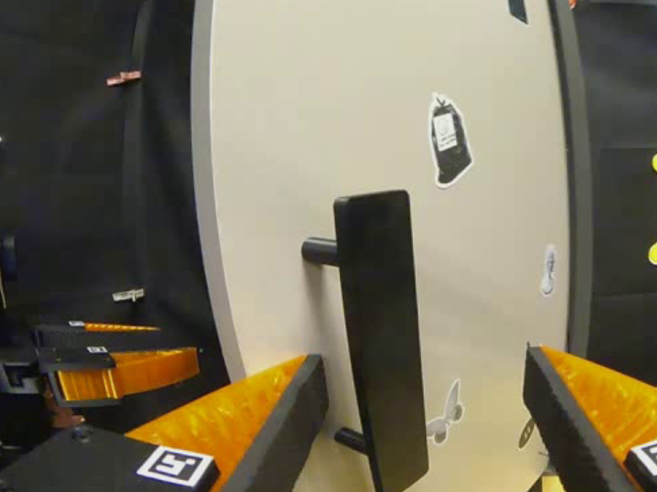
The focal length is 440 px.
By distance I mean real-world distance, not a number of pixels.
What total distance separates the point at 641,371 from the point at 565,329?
752 mm

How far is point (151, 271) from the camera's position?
1.23 m

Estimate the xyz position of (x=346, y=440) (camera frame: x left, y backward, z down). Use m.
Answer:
(-0.003, -0.163, 0.092)

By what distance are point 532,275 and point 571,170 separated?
124 millimetres

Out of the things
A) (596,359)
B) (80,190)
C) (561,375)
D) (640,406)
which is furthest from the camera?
(80,190)

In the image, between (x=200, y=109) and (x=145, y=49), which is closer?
(x=200, y=109)

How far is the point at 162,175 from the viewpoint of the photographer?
3.767ft

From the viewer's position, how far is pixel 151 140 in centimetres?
114.6

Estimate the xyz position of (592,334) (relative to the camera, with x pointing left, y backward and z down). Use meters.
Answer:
(-0.587, -0.849, 0.265)

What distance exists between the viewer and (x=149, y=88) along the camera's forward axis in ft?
3.70

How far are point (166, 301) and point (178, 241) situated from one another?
0.716 ft

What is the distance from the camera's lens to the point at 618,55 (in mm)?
668

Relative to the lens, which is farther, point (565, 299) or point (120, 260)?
point (120, 260)

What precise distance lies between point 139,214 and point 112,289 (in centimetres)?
25.8

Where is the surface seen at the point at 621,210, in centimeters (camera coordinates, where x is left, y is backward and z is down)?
(-61.1, -75.7, -5.8)

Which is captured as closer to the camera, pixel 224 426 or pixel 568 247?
pixel 224 426

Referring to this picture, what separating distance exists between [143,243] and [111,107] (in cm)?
45.4

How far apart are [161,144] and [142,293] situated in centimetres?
50.0

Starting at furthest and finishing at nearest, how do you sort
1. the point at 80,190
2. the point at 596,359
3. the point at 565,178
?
the point at 80,190 → the point at 596,359 → the point at 565,178

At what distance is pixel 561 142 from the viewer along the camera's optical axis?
316 mm

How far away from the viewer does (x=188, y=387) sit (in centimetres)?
124.1

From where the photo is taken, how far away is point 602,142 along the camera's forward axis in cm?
73.8

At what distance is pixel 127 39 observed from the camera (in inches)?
43.84
